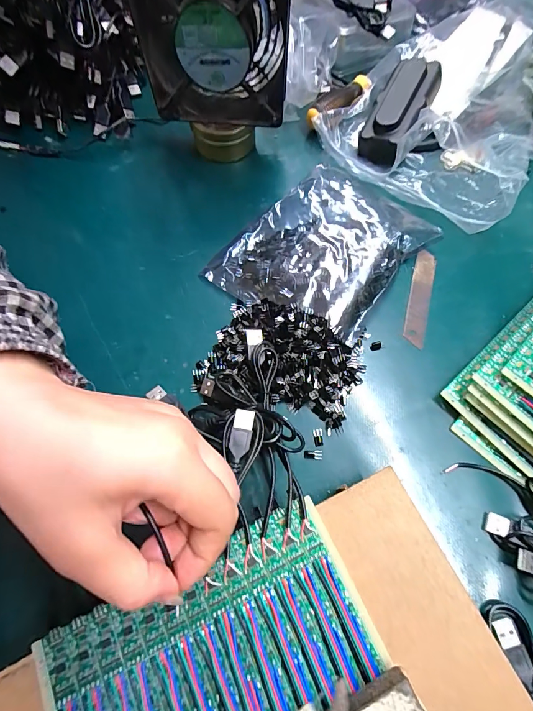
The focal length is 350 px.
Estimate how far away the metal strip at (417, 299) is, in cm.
30.1
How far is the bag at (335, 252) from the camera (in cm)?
30.5
